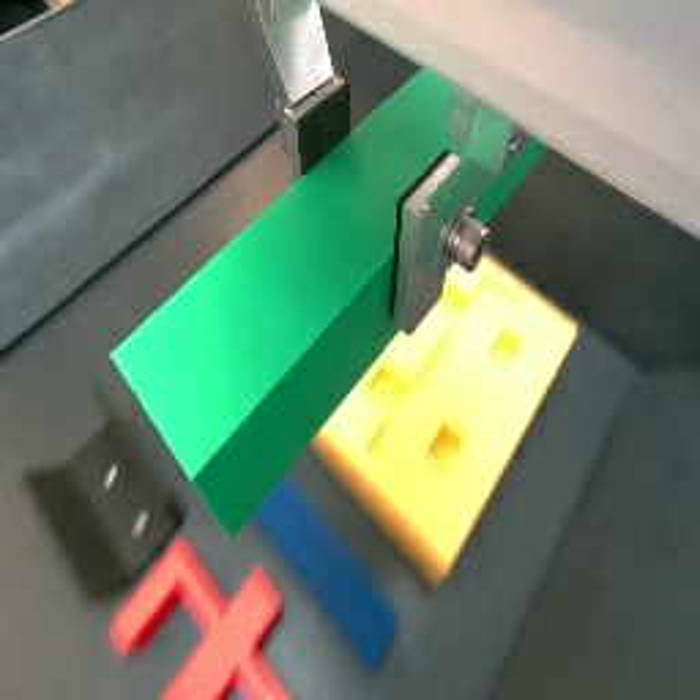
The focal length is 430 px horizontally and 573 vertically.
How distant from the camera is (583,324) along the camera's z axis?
0.487 m

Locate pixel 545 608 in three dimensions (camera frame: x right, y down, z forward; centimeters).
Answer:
(17.3, 16.6, 36.0)

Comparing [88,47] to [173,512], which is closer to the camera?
[173,512]

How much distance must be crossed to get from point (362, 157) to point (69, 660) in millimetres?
398

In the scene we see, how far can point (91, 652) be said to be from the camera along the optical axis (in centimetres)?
35.6

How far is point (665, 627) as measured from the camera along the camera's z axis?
29.0 cm

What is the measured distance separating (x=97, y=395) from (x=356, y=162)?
0.364 meters

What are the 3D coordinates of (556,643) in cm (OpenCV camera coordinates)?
(16.8, 17.4, 33.2)

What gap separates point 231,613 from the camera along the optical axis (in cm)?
34.0

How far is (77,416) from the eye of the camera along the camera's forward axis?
44.6 centimetres

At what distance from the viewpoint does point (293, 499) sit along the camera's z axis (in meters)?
0.371

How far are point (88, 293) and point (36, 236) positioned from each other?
70 millimetres

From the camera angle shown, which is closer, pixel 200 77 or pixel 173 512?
pixel 173 512

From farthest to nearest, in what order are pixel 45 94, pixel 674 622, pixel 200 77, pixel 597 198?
pixel 200 77 → pixel 45 94 → pixel 597 198 → pixel 674 622

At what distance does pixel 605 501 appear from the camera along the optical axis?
0.385m

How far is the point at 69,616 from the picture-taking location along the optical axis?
36.7 centimetres

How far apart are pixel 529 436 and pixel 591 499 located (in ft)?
0.228

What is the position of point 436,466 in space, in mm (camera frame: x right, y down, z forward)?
(80, 75, 365)

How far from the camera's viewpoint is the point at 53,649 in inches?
14.05

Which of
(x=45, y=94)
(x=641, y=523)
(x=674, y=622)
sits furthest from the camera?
(x=45, y=94)

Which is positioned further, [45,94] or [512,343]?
[45,94]

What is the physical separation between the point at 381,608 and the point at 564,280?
1.106 feet

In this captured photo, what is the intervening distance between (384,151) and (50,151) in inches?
20.04
